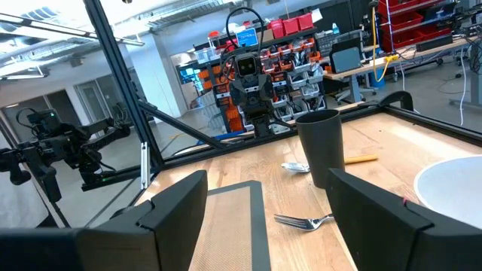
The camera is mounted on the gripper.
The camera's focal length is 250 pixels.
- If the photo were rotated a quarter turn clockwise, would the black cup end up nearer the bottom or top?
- bottom
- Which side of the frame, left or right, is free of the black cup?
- left
